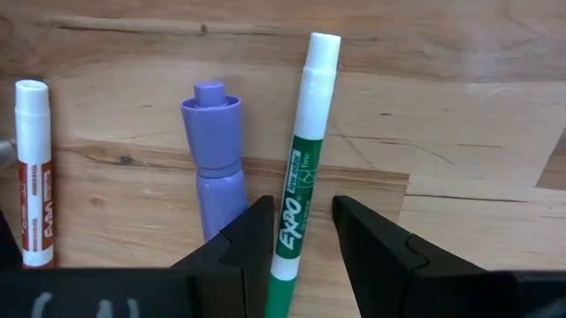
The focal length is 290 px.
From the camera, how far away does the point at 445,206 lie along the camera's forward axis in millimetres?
100

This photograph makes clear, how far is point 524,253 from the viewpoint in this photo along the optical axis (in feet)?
0.341

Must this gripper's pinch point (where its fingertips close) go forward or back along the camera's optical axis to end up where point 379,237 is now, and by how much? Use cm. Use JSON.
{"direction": "back", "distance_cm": 3.6}

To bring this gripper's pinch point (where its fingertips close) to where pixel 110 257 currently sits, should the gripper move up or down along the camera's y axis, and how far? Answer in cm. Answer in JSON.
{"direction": "down", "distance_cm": 2.9}

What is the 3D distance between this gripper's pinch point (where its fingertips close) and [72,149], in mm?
99

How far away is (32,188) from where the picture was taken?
0.115 meters

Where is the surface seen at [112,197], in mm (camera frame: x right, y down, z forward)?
(-74, 16, 123)

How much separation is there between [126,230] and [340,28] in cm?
12.3

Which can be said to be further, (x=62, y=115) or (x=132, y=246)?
(x=132, y=246)

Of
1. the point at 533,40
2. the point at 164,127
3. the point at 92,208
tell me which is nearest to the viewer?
the point at 533,40

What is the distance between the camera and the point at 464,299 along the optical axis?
45 millimetres

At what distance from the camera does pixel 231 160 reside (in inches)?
3.46

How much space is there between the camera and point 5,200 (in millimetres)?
134

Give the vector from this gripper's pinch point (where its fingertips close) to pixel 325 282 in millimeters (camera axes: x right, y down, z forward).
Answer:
(8, 34, 16)

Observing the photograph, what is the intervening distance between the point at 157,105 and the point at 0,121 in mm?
71

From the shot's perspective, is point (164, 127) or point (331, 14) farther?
point (164, 127)

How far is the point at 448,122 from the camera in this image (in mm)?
87

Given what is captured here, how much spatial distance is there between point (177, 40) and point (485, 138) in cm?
10.0

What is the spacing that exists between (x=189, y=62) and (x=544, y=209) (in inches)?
4.99

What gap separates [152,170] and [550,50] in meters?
0.132

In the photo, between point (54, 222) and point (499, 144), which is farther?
point (54, 222)

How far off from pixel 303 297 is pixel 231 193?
7.1cm

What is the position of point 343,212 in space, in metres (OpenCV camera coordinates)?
(0.020, 0.017, 0.098)

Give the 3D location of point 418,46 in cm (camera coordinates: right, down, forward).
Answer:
(3.7, -3.2, 7.9)

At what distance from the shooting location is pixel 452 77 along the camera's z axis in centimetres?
8.1

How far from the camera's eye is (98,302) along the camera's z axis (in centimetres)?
3.5

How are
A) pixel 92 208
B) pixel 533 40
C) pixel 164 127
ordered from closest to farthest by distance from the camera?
pixel 533 40 < pixel 164 127 < pixel 92 208
